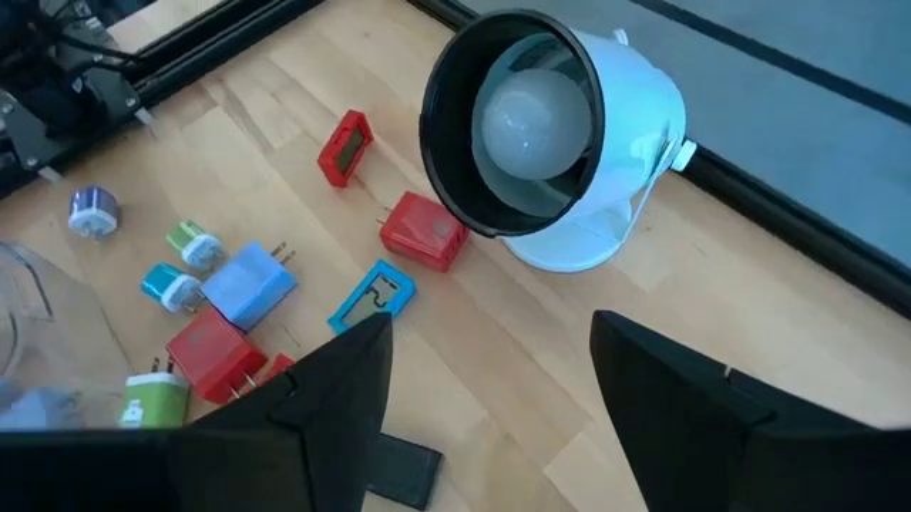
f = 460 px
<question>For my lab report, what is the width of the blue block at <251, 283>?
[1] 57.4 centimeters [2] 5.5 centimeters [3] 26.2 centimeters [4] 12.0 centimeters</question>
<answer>[2]</answer>
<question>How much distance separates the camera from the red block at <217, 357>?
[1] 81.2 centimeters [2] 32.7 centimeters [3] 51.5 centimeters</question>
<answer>[2]</answer>
